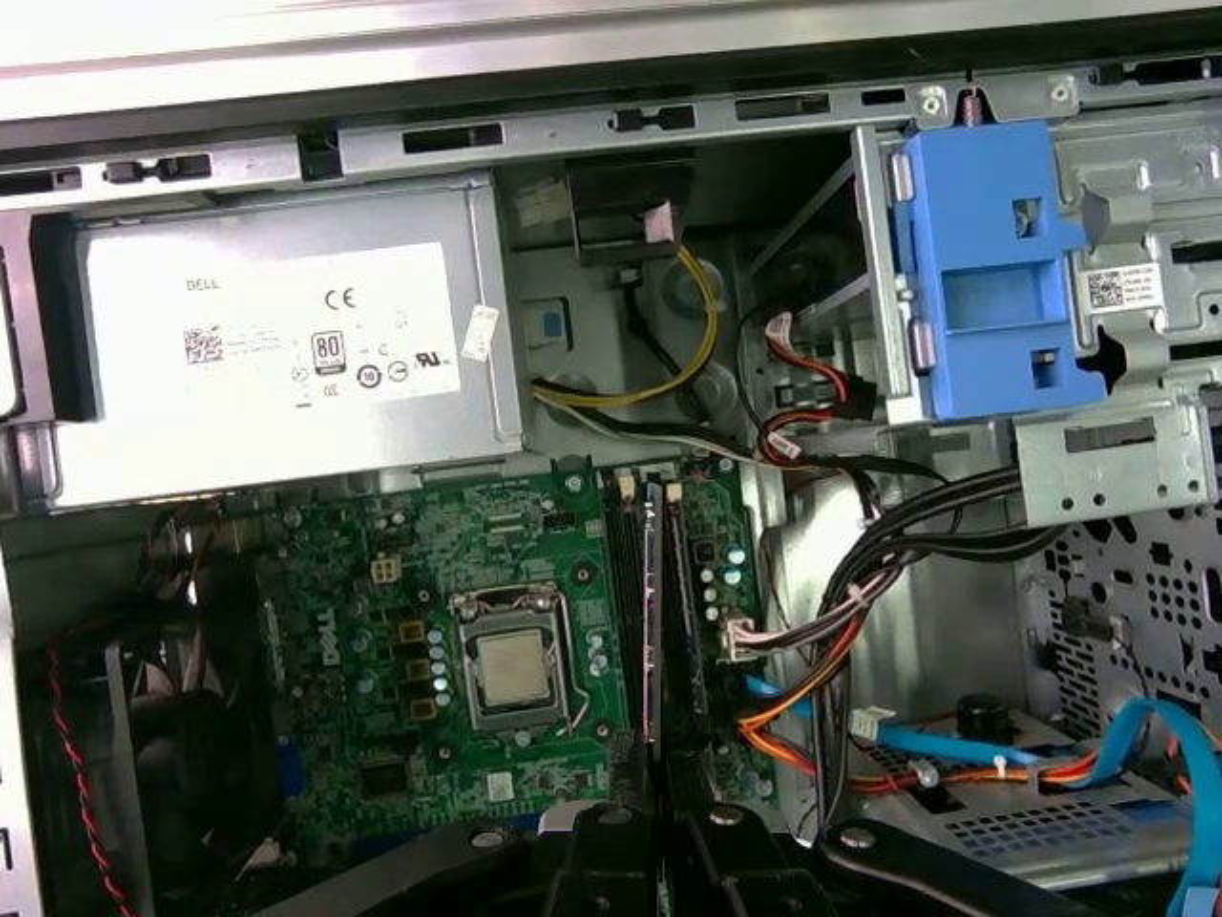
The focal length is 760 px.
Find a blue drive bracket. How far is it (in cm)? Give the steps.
Position in the image: (986, 239)
Edge pixels: (975, 126), (1014, 412)
Apparent span = √((1014 - 975)² + (412 - 126)²) = 289 px
Physical span ≈ 8.1 cm
Distance = focal length × physical span / apparent span = 760 × 8.1 / 289 = 21.3 cm
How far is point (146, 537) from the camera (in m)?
0.26
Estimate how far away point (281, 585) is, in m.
0.35
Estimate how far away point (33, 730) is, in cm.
19.9
